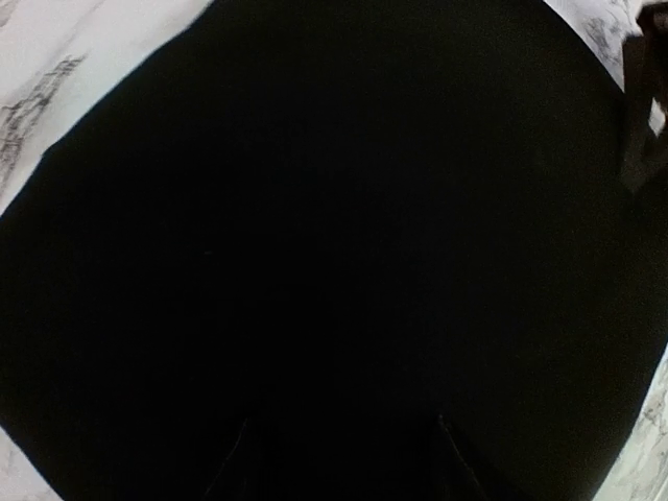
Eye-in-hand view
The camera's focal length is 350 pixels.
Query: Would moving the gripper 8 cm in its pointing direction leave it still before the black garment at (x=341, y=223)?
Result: No.
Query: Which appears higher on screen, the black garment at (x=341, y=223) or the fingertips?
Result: The black garment at (x=341, y=223).
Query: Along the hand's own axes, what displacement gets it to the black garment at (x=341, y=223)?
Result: 0.1 cm left, 5.2 cm up, 3.7 cm forward.
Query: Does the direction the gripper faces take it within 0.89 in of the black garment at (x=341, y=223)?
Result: No.
